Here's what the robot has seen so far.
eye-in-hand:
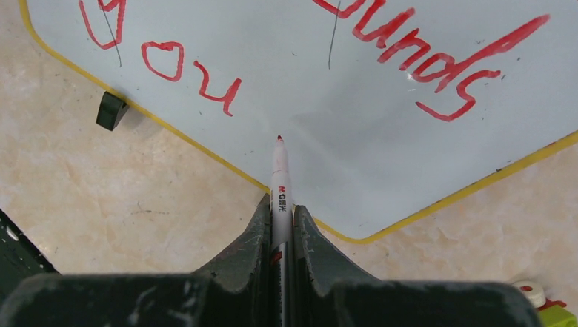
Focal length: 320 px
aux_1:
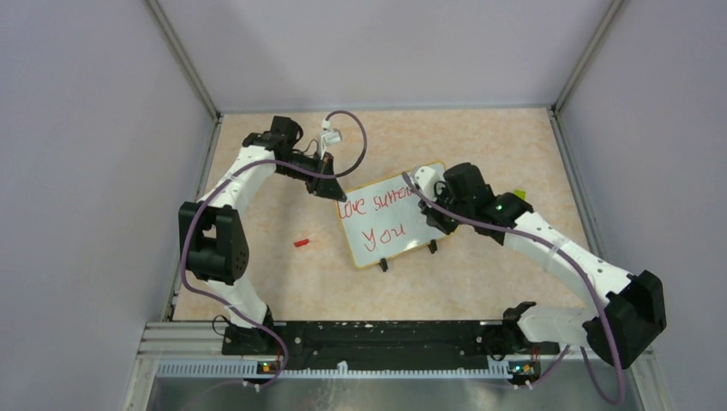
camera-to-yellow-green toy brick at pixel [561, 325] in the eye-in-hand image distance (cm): 28
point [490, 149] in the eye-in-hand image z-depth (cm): 16
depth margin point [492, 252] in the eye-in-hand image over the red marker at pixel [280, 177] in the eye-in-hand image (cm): 16
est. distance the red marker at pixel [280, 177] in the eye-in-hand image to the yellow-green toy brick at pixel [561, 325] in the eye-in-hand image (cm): 31
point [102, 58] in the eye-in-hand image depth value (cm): 22
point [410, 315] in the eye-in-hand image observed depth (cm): 3
